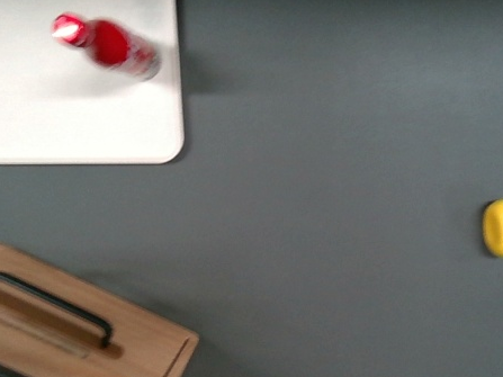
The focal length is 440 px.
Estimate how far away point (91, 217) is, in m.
0.630
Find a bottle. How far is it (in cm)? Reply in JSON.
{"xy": [115, 48], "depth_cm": 44.8}
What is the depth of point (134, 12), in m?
0.557
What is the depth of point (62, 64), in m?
0.575
